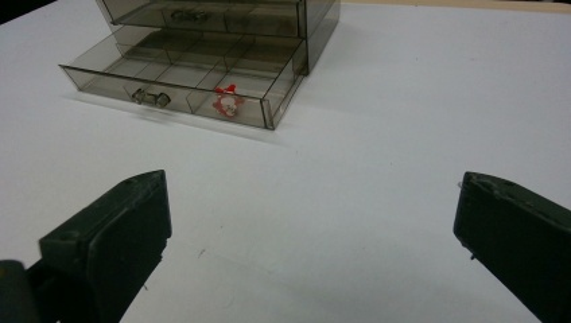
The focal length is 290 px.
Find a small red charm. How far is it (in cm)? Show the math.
Location: (226, 104)
Opposite edges: (216, 88), (236, 108)
Span in pixels = sqrt((236 - 216)^2 + (108 - 88)^2) = 28 px
Real span: about 2.1 cm
Depth = focal length * real span / span in pixels = 290 * 2.1 / 28 = 21.8 cm
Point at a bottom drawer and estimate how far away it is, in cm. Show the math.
Location: (222, 77)
Opposite edges: (62, 67), (297, 84)
Span in pixels = sqrt((297 - 62)^2 + (84 - 67)^2) = 236 px
Real span: about 22.8 cm
Depth = focal length * real span / span in pixels = 290 * 22.8 / 236 = 28.0 cm
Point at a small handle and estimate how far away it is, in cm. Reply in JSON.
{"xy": [158, 100], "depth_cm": 24.9}
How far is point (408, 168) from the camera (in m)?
0.197
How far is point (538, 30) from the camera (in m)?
0.304
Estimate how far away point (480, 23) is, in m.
0.326
